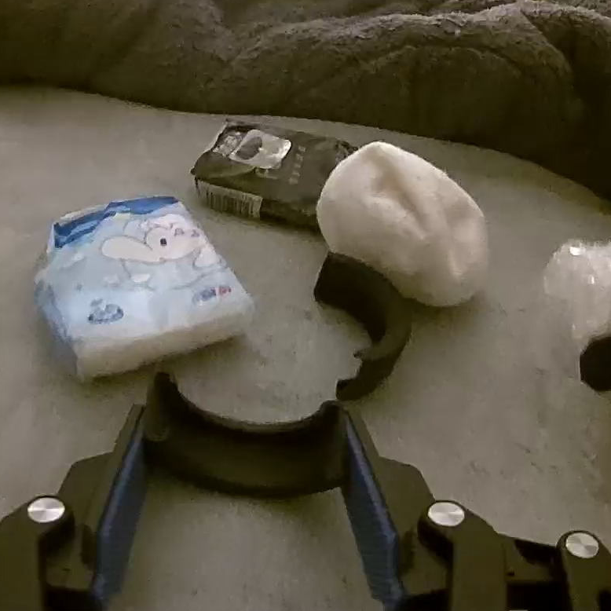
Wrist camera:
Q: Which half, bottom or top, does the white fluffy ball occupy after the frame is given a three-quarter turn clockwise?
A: top
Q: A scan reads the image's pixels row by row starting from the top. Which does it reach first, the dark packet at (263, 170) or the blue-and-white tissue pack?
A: the dark packet
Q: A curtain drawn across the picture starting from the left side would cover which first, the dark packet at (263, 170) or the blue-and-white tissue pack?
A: the blue-and-white tissue pack
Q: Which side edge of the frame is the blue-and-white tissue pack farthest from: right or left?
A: right
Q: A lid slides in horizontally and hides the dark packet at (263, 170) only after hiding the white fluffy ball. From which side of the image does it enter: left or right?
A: right
